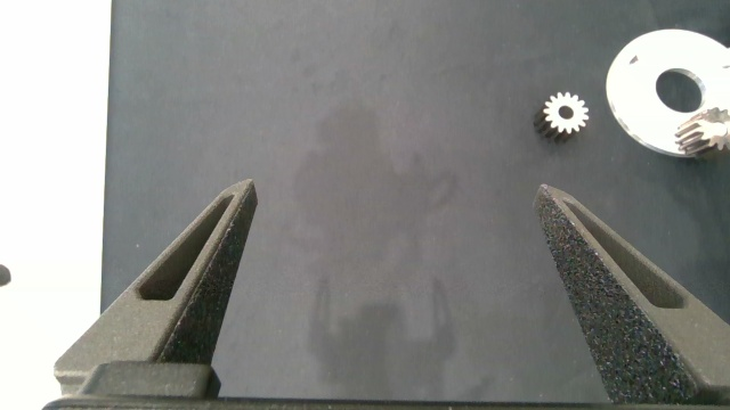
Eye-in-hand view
[INFO] the gear at <561, 119> grip opening: 4 centimeters.
[INFO] the gear at <561, 119> z distance from camera: 35 centimeters.
